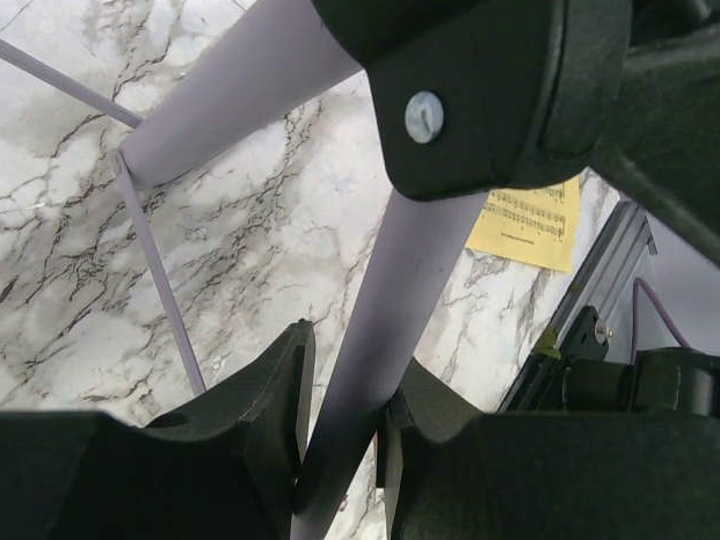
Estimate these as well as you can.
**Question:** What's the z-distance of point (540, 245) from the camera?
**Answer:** 456 millimetres.

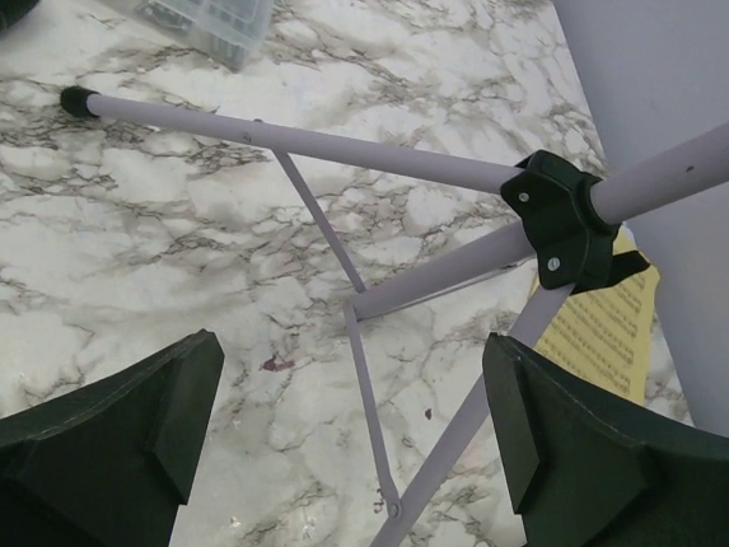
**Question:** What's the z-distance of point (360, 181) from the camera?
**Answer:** 468 millimetres.

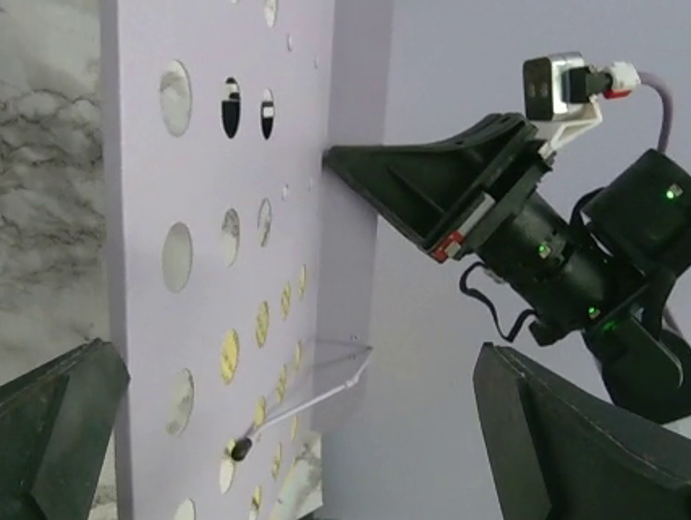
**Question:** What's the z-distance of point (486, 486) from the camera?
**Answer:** 788 millimetres.

